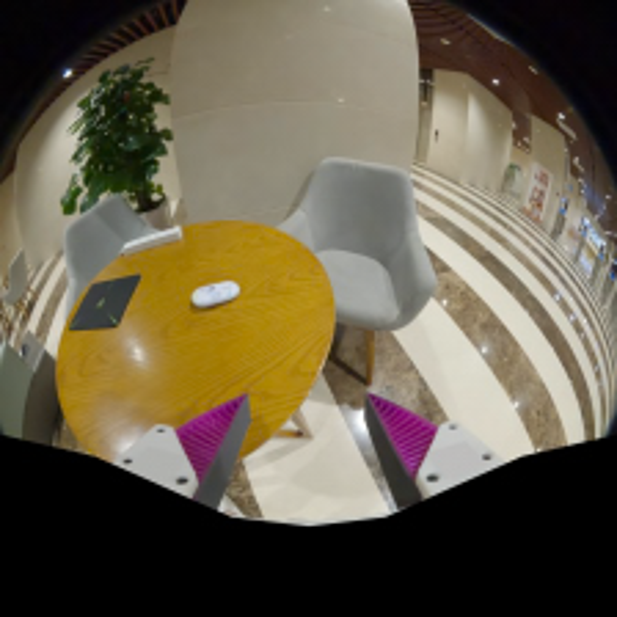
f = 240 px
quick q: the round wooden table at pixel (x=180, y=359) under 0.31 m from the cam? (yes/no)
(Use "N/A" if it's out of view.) no
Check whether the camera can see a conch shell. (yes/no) no
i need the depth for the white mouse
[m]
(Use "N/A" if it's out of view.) 0.497 m
